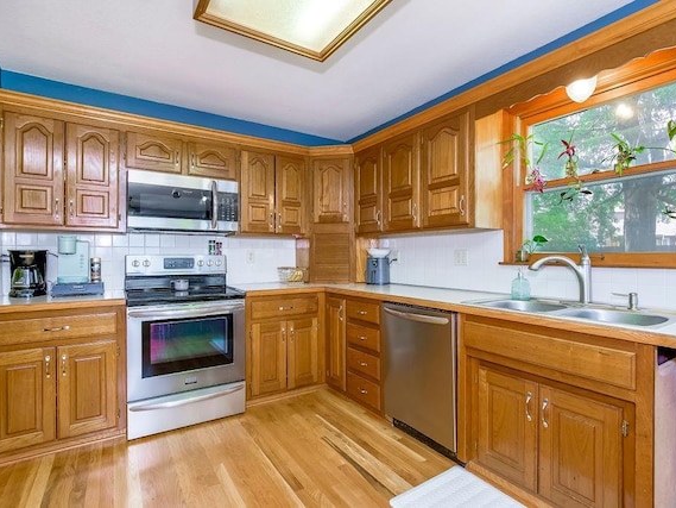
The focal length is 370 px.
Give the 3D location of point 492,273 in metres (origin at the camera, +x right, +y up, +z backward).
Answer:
(1.10, -0.13, -2.61)

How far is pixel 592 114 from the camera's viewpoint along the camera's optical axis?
85.0 inches

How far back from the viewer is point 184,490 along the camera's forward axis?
1.84 m

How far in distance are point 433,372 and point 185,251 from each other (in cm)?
224

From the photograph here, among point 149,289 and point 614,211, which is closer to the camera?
point 614,211

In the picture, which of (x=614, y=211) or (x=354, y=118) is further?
(x=354, y=118)

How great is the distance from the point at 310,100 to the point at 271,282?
5.52 feet

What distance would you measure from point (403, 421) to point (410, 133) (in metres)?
2.08

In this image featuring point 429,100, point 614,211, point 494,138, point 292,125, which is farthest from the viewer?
point 292,125

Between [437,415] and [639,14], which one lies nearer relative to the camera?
[639,14]

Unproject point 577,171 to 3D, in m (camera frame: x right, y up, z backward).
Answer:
(1.45, 0.50, -2.20)

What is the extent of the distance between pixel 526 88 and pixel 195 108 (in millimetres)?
2546

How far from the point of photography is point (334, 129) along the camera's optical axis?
367 cm

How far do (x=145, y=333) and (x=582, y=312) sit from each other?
8.54ft

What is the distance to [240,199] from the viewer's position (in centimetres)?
312

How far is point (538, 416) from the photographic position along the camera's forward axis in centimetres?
167

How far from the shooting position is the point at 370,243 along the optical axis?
11.8 ft

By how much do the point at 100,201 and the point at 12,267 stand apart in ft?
2.29

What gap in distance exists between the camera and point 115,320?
2.36m

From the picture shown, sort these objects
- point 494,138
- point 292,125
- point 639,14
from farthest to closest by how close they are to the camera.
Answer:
point 292,125 > point 494,138 > point 639,14

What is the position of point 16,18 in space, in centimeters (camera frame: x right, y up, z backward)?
(-172, 126, -196)

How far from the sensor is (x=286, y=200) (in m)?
3.37

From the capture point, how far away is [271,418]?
2.67 m
